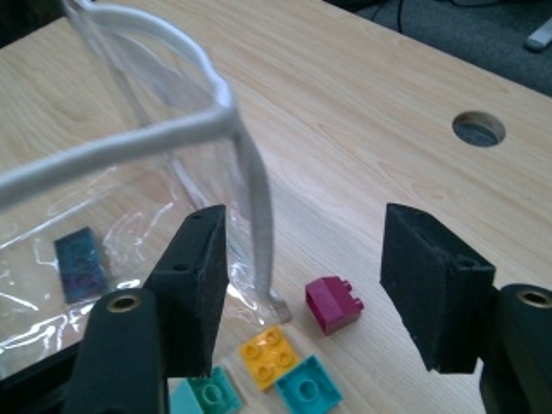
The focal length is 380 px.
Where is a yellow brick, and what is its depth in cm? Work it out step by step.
Pixel: (269, 352)
Edge pixels: (249, 371), (290, 343)
Span in pixels = √((290 - 249)² + (371 - 343)²) = 50 px
Real span ≈ 3.3 cm
Depth = focal length × real span / span in pixels = 380 × 3.3 / 50 = 25.1 cm
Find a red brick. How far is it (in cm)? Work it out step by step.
Pixel: (333, 302)
Edge pixels: (321, 278), (345, 324)
Span in pixels = √((345 - 321)² + (324 - 278)²) = 52 px
Real span ≈ 3.5 cm
Depth = focal length × real span / span in pixels = 380 × 3.5 / 52 = 25.6 cm
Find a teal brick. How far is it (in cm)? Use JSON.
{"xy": [307, 387], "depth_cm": 23.8}
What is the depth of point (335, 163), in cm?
35.8
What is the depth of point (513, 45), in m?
1.400
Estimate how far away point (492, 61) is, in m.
1.360
